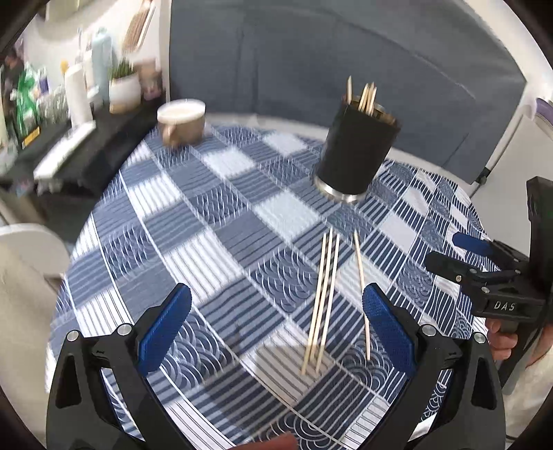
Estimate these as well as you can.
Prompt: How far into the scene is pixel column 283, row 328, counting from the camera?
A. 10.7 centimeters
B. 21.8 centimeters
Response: B.

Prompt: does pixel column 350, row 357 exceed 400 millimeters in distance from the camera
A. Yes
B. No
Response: B.

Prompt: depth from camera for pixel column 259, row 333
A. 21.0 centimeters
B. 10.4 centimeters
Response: A.

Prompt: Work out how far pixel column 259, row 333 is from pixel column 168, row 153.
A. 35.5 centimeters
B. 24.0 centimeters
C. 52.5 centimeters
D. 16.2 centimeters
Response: A.

